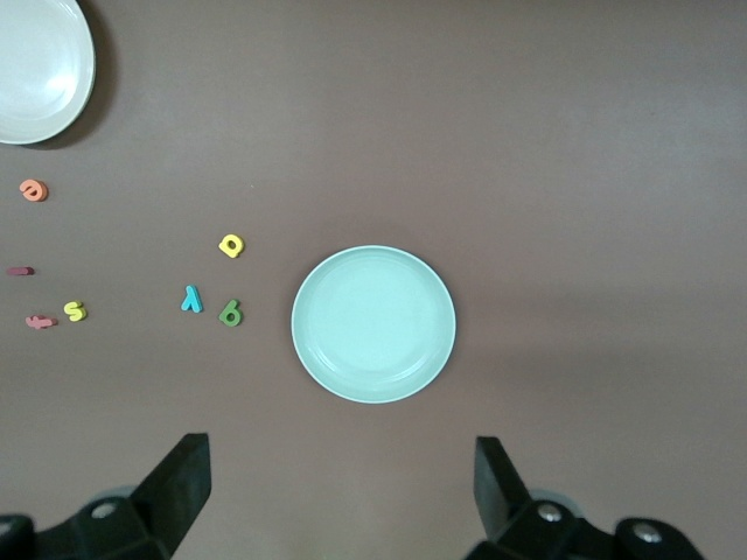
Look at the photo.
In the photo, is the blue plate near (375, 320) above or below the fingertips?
above
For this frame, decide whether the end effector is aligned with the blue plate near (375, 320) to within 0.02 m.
no
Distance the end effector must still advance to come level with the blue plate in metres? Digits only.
0.401
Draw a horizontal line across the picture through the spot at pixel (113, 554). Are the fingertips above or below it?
above
